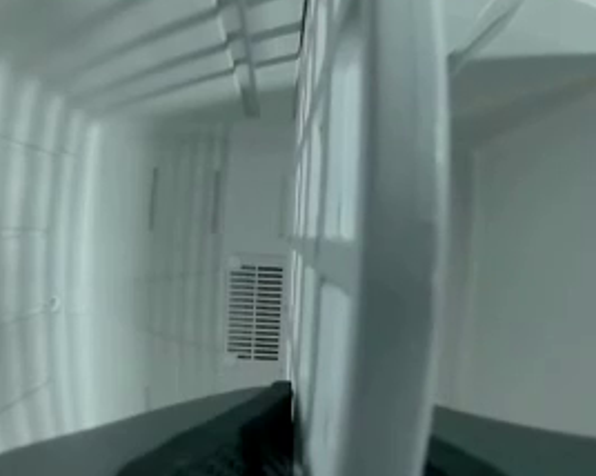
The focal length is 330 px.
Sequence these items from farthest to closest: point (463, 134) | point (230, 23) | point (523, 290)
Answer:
1. point (463, 134)
2. point (523, 290)
3. point (230, 23)

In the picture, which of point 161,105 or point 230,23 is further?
point 161,105

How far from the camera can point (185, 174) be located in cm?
29.3

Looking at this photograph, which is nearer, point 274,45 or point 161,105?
point 274,45

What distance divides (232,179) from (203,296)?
0.362 feet

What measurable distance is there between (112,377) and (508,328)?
362 mm

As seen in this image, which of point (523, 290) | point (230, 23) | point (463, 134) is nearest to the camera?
point (230, 23)

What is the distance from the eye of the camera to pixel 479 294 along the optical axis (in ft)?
0.975

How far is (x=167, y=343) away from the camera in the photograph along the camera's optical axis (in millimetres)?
297

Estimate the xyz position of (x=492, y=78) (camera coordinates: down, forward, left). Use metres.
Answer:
(-0.096, 0.176, -0.120)

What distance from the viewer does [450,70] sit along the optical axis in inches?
6.84

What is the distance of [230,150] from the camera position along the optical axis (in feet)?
0.964

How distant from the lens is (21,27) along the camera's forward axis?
13.1cm

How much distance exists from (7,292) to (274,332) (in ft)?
0.722

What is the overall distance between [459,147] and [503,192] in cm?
6.7

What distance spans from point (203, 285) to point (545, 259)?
28.1 cm

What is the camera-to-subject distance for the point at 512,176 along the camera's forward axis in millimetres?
252

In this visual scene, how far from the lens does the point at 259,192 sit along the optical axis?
297 mm

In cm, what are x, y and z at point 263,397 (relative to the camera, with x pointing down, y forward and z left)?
(4.9, 9.9, 1.1)

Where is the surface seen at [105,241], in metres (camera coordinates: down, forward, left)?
(0.005, 0.289, 0.180)

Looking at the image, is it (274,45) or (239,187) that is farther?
(239,187)

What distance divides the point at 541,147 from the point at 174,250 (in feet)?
1.035

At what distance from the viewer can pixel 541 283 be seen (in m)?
0.218
